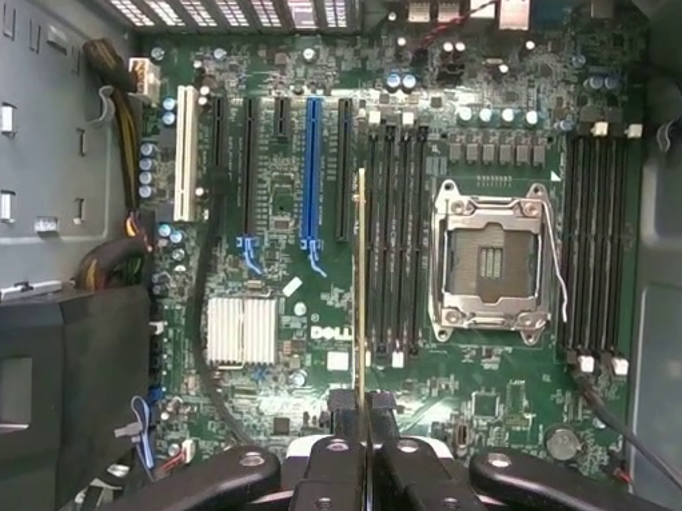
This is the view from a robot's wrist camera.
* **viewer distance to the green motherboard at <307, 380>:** 34.7 cm
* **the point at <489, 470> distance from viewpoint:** 9.9 cm
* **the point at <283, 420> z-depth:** 34.7 cm
